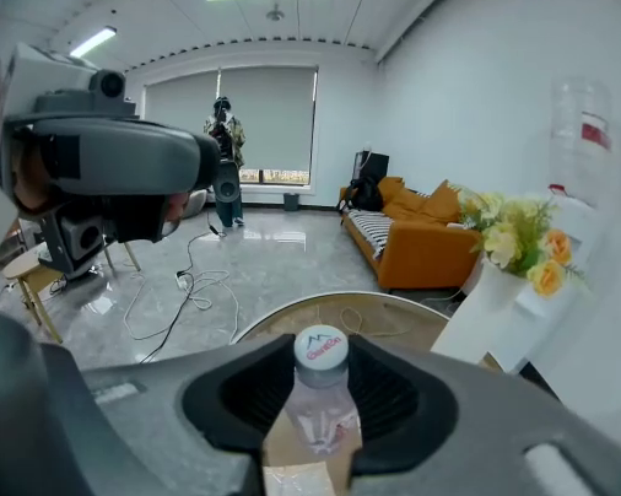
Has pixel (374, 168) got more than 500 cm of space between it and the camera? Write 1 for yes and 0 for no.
0
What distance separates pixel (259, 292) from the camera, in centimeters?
121.8
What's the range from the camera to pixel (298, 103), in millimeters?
2763
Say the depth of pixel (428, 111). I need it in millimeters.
1399
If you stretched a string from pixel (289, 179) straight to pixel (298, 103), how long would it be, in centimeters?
139.9
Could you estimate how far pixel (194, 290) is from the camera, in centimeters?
115.9
